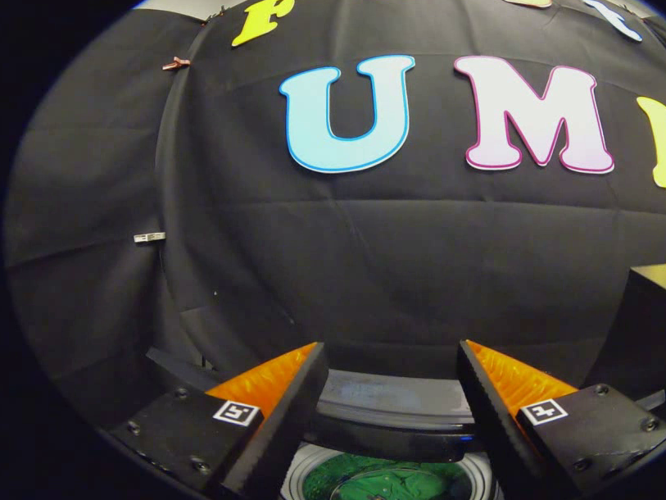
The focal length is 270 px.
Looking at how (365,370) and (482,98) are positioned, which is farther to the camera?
(365,370)

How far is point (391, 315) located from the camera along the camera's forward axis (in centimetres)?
58.3

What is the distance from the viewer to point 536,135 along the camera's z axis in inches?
14.63

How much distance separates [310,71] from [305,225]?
0.438 metres

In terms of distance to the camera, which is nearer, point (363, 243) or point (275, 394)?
point (275, 394)

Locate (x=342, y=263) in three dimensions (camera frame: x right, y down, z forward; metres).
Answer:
(0.021, 0.034, 0.598)

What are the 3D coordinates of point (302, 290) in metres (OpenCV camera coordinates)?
(-0.078, 0.114, 0.658)

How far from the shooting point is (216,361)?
2.799 feet

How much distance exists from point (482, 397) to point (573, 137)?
591 mm

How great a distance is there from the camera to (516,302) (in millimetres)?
466

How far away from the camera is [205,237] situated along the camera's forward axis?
757 millimetres

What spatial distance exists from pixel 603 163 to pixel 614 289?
1.130ft

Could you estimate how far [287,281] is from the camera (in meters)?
0.669

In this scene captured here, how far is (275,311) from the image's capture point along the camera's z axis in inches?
28.08

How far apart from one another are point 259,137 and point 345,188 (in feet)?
0.939

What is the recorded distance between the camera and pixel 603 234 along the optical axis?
349 mm
